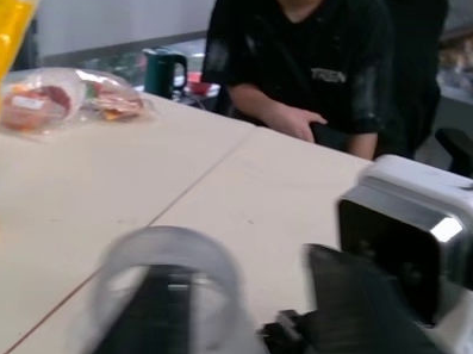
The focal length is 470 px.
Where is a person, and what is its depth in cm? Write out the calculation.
Location: (313, 35)
Endpoints: (213, 6), (392, 58)
Apparent span = sqrt((392 - 213)^2 + (58 - 6)^2) = 186 px
Real span: about 41.8 cm
Distance from the camera = focal length * real span / apparent span = 470 * 41.8 / 186 = 105.6 cm
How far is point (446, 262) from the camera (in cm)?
13.5
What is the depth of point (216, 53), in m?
1.116
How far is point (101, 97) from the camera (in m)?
0.666
